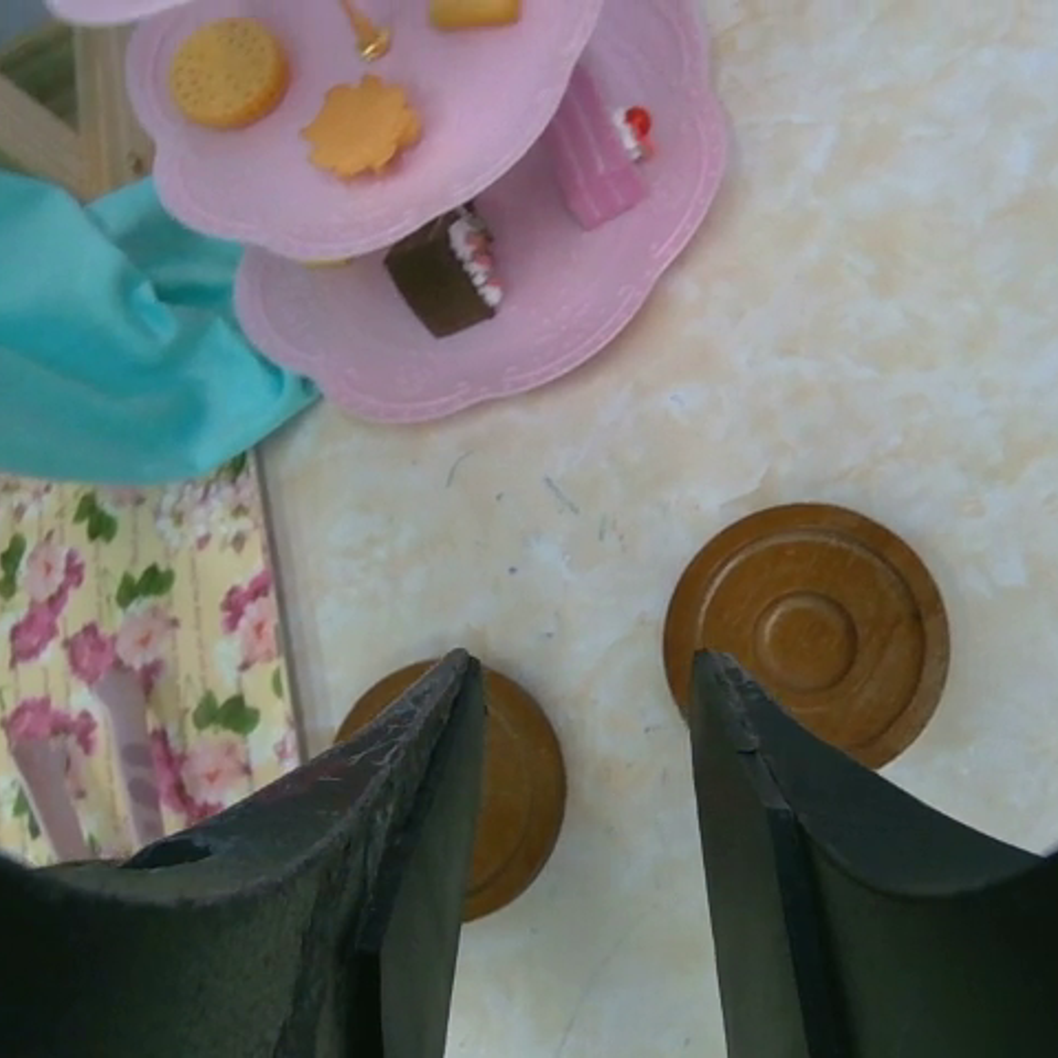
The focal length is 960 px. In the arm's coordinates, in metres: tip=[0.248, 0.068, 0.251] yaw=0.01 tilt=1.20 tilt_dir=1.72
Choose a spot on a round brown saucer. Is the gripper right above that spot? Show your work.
Round brown saucer: at (805, 594)
Where the gripper would land: (808, 768)
Offset right in the image ≈ 0.004 m
Offset up in the image ≈ 0.066 m
Image right, in the arm's axes = (cos(yaw), sin(yaw)) = (cos(0.01), sin(0.01)) = (1.000, 0.010)
Image up, in the arm's axes = (-sin(yaw), cos(yaw)) = (-0.010, 1.000)
Move = offset right * image right + offset up * image up = 0.004 * (1.000, 0.010) + 0.066 * (-0.010, 1.000) = (0.003, 0.066) m
Goal = tip + move = (0.248, 0.068) + (0.003, 0.066) = (0.251, 0.134) m
Length of the move = sqrt(0.003^2 + 0.066^2) = 0.066 m
Lined up (within 0.02 m)? 0.066 >= 0.02, so no
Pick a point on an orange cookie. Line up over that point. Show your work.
Orange cookie: at (228, 78)
Where the gripper would land: (808, 768)
Offset right in the image ≈ -0.196 m
Offset up in the image ≈ 0.263 m
Image right, in the arm's axes = (cos(yaw), sin(yaw)) = (cos(0.01), sin(0.01)) = (1.000, 0.010)
Image up, in the arm's axes = (-sin(yaw), cos(yaw)) = (-0.010, 1.000)
Move = offset right * image right + offset up * image up = -0.196 * (1.000, 0.010) + 0.263 * (-0.010, 1.000) = (-0.199, 0.261) m
Goal = tip + move = (0.248, 0.068) + (-0.199, 0.261) = (0.049, 0.329) m
Length of the move = sqrt((-0.199)^2 + 0.261^2) = 0.328 m
Lined up already (within 0.02 m)? 0.328 >= 0.02, so no
